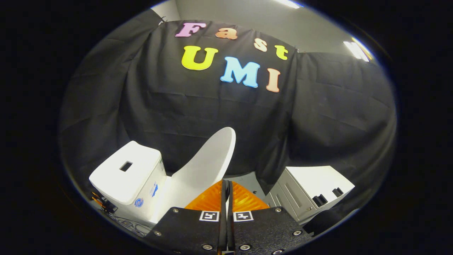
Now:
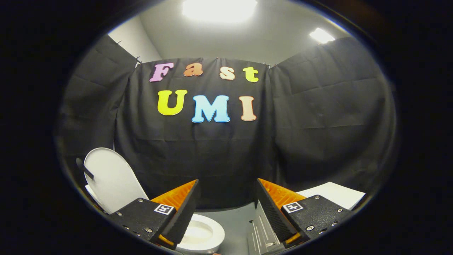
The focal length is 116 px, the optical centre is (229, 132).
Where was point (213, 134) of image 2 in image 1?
[239, 96]
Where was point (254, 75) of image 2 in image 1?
[284, 54]
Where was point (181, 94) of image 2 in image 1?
[211, 52]
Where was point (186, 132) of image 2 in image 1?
[211, 90]
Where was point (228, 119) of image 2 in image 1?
[255, 85]
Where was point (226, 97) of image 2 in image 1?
[257, 65]
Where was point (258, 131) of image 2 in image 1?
[277, 103]
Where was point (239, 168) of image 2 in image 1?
[253, 134]
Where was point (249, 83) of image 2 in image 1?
[278, 59]
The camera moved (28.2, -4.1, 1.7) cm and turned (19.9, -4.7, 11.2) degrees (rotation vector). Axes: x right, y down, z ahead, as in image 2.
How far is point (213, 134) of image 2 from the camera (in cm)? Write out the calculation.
In image 1: (239, 96)
Lens distortion: too large to triangulate
Estimated depth ≈ 107.5 cm
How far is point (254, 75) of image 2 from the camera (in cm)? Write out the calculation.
In image 1: (284, 54)
Lens distortion: too large to triangulate
Estimated depth ≈ 133.3 cm
